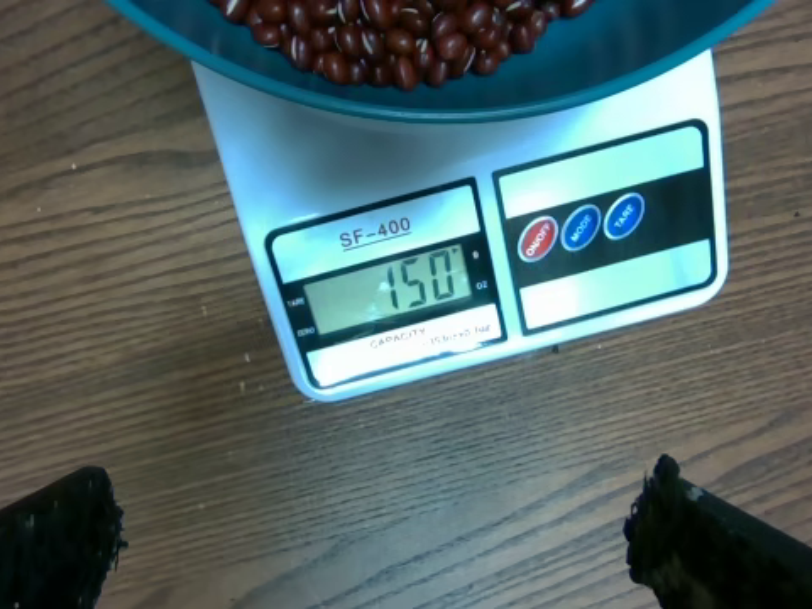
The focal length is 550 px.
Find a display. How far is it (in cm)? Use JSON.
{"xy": [386, 293], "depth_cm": 18.0}
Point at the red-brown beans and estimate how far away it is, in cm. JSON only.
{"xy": [386, 26], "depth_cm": 12.9}
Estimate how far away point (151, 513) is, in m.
0.210
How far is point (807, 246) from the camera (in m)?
0.200
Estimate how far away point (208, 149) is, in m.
0.187
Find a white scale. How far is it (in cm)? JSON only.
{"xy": [606, 295], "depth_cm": 18.5}
